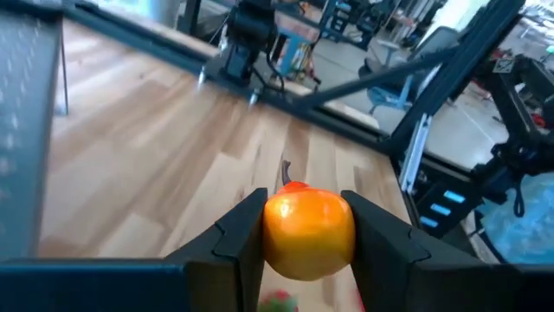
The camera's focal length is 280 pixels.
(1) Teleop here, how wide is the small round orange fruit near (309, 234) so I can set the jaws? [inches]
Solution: 1.2 in.
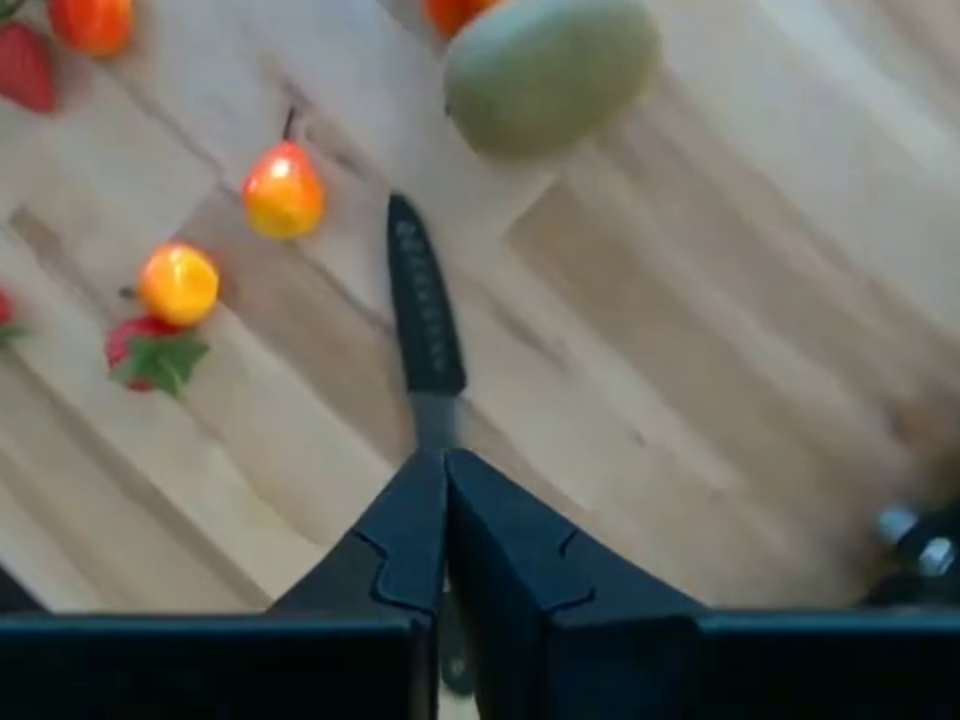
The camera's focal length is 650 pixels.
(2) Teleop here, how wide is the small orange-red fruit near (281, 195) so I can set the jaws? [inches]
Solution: 1.3 in.
